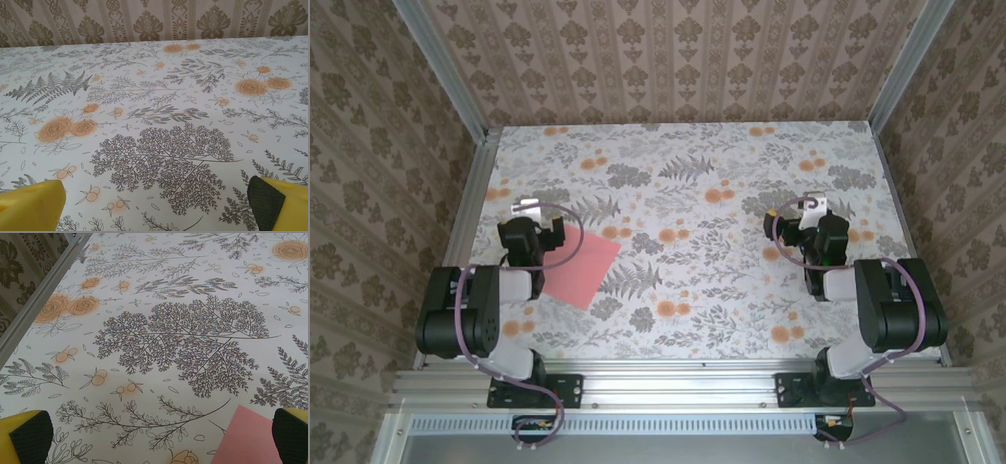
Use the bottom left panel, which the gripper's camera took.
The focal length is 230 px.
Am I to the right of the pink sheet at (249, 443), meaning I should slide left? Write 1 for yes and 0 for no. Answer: 0
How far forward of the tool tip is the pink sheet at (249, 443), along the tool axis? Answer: Close to 3.0 centimeters.
